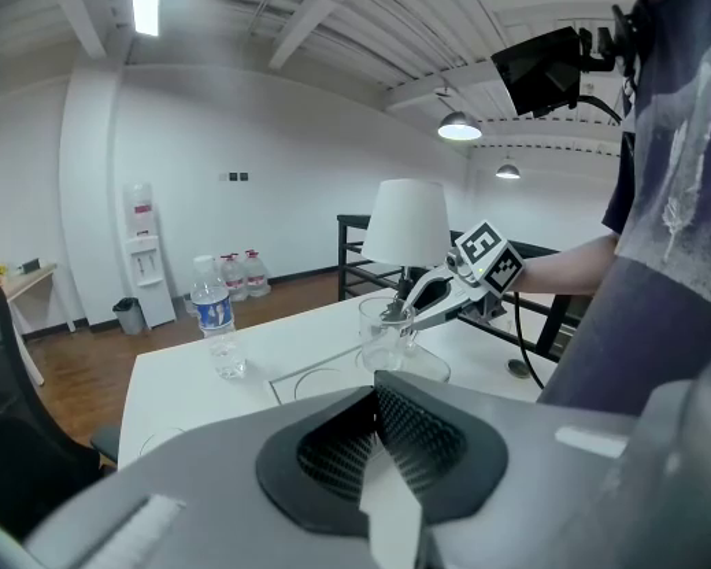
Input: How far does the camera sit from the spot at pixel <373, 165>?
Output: 283.8 cm.
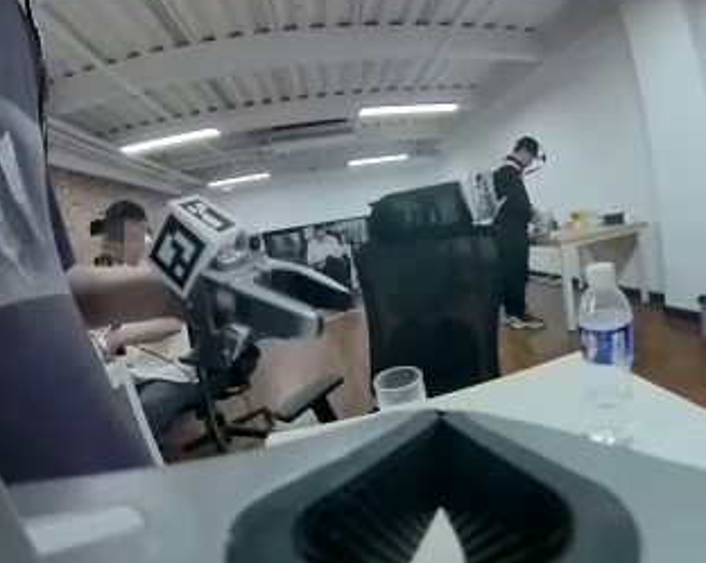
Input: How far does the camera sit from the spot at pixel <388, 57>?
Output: 291.3 cm.
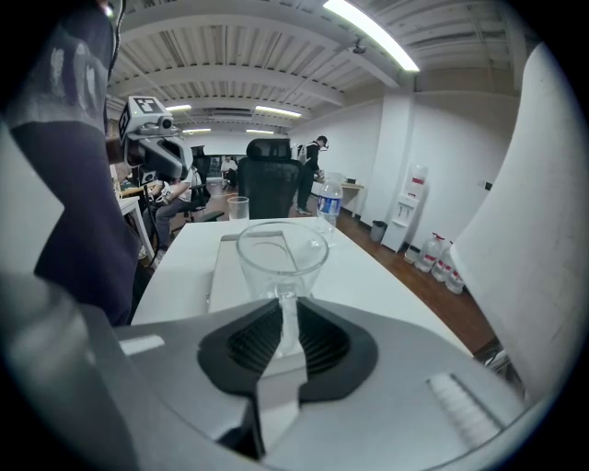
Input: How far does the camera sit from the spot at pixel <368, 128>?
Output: 223.3 cm.
